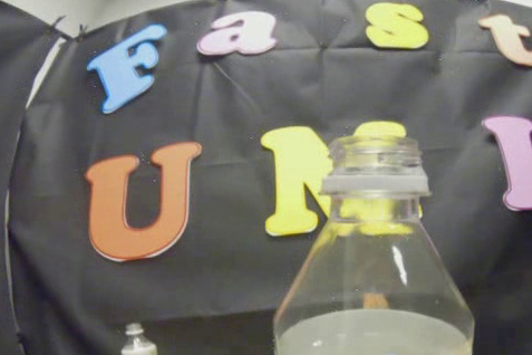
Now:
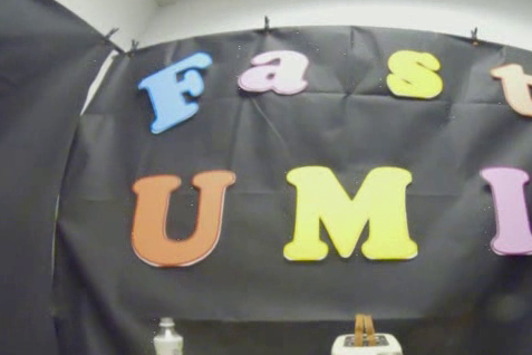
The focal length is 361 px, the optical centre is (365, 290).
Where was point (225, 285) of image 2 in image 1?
[202, 273]
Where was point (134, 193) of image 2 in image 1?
[88, 181]
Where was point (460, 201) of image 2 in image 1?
[462, 154]
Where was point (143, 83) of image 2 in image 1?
[92, 63]
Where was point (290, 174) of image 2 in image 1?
[265, 137]
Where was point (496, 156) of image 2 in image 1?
[496, 106]
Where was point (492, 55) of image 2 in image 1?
[476, 7]
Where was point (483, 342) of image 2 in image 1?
[507, 311]
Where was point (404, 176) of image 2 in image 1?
[396, 130]
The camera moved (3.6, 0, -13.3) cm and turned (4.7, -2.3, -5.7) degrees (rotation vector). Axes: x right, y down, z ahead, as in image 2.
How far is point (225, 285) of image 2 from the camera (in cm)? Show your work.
In image 1: (202, 273)
Lens distortion: too large to triangulate
Depth by eye: about 83.1 cm
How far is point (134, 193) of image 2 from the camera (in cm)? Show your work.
In image 1: (88, 181)
Lens distortion: too large to triangulate
Depth by eye: about 80.9 cm
